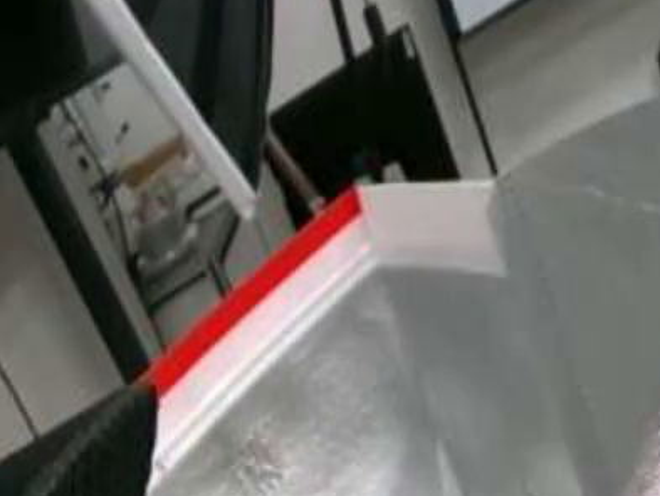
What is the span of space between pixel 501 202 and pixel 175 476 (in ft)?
0.52

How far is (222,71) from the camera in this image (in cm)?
125.4

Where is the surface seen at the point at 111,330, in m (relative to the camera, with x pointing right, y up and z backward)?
(-0.349, -0.104, -1.370)

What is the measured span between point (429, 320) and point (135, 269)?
1.29 m

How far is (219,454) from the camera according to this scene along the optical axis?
35.2cm

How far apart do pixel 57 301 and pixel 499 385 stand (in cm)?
106.1

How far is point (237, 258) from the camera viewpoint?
6.481 feet

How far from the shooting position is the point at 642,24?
258.0cm

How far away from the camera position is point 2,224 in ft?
4.09

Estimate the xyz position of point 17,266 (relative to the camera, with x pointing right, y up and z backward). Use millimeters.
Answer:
(-446, -24, -1241)

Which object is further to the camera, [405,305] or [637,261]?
[405,305]

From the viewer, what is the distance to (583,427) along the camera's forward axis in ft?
1.11

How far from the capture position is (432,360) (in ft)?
1.28

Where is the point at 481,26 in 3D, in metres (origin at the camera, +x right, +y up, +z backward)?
(0.432, 0.463, -2.331)

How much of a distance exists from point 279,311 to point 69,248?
41.52 inches

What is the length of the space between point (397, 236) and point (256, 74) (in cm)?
95.0

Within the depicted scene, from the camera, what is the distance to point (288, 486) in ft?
1.22

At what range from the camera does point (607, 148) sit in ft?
0.96
